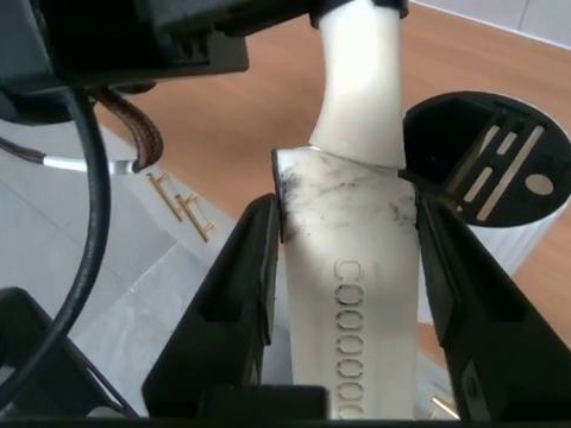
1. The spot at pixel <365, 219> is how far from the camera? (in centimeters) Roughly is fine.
roughly 15 cm
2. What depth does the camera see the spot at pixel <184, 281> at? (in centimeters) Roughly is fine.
roughly 141 cm
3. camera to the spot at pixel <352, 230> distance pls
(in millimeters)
roughly 152 mm
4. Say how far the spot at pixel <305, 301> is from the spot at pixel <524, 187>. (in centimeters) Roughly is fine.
roughly 22 cm
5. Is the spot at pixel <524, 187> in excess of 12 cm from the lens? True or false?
true
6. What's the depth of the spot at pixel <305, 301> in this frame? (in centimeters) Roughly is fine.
roughly 16 cm
